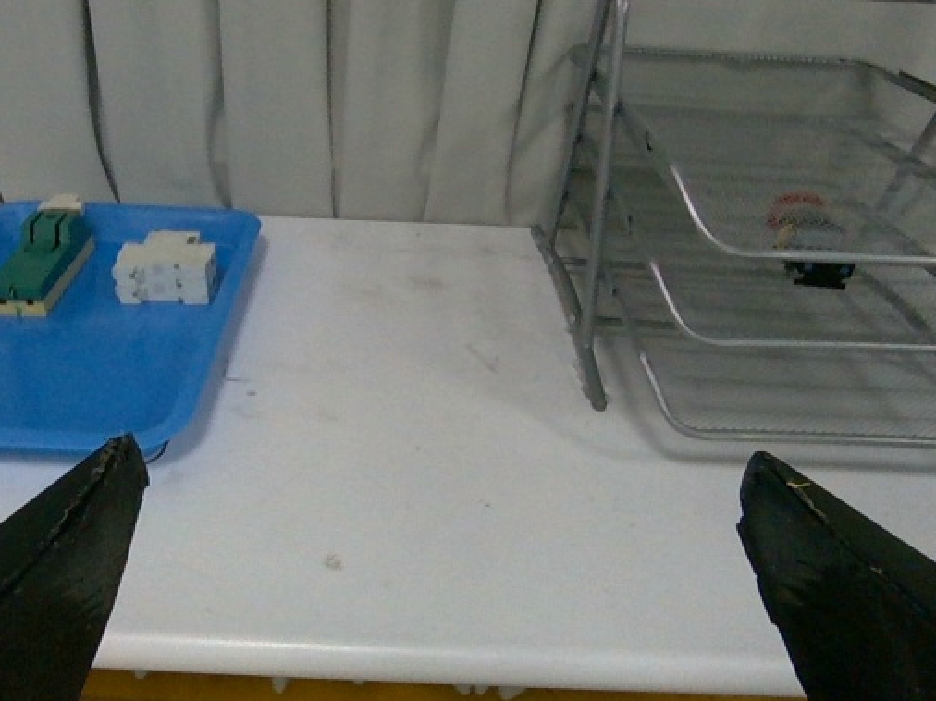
Say someone nudges the green block at x=41, y=258 straight toward the middle of the picture. Would it slide right or left?
[a] right
[b] left
-> [a]
The white block at x=165, y=272 would vanish from the frame earliest under a pan in which direction, left or right?
[a] left
[b] right
-> [b]
